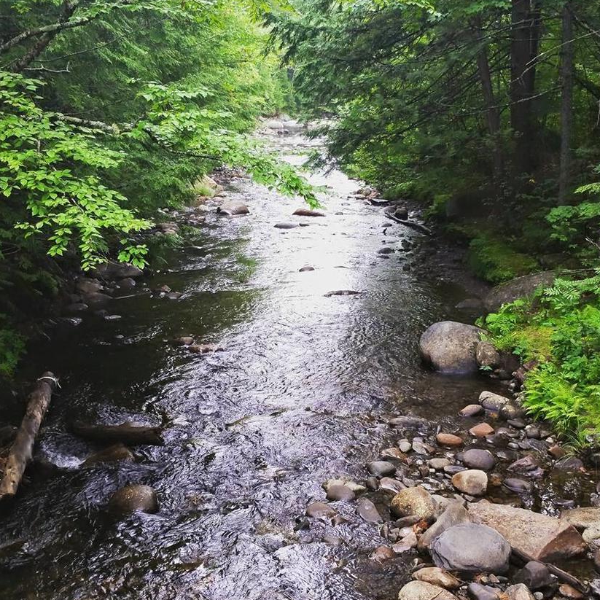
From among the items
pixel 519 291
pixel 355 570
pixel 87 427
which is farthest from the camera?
pixel 519 291

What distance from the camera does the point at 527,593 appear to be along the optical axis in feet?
14.1

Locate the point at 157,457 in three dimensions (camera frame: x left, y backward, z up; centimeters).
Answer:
(193, -677, -213)

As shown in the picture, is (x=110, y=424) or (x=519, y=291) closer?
(x=110, y=424)

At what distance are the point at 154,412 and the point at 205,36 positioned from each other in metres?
8.63

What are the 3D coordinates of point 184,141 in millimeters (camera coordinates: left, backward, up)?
(1433, -6212, 1953)

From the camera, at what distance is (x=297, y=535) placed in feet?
17.6

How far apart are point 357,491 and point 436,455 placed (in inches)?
50.9

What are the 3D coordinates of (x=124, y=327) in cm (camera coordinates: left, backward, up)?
(382, -1091, -60)

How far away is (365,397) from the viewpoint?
8148 millimetres

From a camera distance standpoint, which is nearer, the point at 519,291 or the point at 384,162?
the point at 519,291

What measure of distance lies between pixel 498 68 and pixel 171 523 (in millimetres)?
13090

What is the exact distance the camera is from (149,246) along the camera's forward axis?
12.8 metres

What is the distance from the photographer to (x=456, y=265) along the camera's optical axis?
14069mm

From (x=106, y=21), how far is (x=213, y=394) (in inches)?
252

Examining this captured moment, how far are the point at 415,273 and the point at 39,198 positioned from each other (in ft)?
31.1

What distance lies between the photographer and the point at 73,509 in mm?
5791

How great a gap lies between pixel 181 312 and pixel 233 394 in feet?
13.1

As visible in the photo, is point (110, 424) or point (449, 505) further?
point (110, 424)

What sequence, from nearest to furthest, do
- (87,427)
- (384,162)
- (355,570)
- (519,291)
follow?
(355,570) < (87,427) < (519,291) < (384,162)

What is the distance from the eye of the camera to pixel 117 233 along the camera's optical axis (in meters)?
12.4

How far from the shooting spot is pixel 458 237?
1553 cm

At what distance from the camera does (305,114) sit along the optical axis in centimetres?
1374
